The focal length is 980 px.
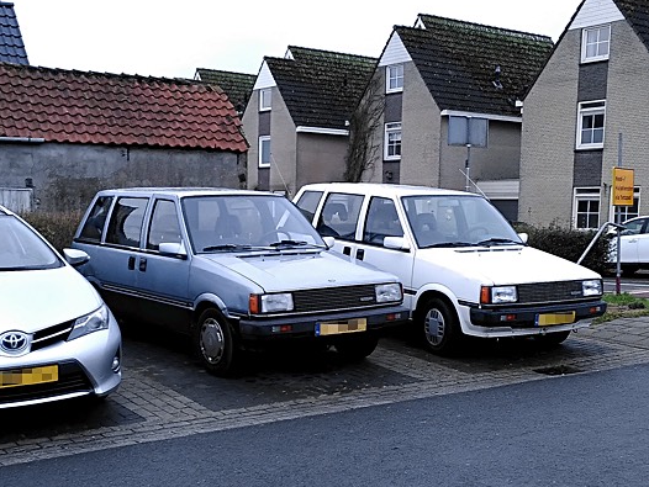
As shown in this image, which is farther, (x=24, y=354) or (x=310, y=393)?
(x=310, y=393)

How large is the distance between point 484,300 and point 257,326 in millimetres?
2415

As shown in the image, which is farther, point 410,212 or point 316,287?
point 410,212

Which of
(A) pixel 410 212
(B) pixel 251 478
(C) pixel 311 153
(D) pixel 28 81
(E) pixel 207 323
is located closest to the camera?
(B) pixel 251 478

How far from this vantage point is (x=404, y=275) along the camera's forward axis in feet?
34.7

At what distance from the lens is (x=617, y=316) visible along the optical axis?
13.6m

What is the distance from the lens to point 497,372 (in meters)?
9.57

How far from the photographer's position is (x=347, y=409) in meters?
8.00

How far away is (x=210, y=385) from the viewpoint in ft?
28.9

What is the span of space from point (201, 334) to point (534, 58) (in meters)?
36.1

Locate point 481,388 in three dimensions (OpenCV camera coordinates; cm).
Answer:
(143, 132, 884)

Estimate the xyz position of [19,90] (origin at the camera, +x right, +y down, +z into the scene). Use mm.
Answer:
(-5088, -2539, 16537)

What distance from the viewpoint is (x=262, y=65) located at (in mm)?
46504

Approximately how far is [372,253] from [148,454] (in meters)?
4.92

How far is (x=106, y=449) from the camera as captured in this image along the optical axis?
6771mm

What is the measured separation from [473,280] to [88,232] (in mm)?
4622

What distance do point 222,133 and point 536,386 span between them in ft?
33.7

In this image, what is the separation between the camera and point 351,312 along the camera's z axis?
9033 millimetres

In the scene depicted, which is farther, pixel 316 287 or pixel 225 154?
pixel 225 154

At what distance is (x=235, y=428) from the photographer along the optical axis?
7356 millimetres

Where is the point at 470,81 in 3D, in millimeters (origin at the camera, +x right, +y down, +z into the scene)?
(5778, -6360, 39222)

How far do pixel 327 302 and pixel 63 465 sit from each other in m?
3.18

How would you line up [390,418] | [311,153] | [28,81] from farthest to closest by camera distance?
[311,153] → [28,81] → [390,418]
